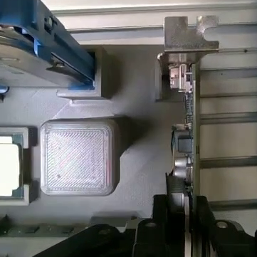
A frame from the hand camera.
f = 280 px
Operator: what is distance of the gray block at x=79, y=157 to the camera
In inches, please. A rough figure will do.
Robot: 4 in
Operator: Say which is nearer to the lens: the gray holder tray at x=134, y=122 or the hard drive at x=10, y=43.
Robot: the hard drive
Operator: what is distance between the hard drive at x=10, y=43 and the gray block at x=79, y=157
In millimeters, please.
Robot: 53 mm
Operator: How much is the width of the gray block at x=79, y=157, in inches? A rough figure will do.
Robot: 1 in
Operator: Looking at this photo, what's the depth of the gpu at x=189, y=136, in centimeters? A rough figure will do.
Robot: 15 cm
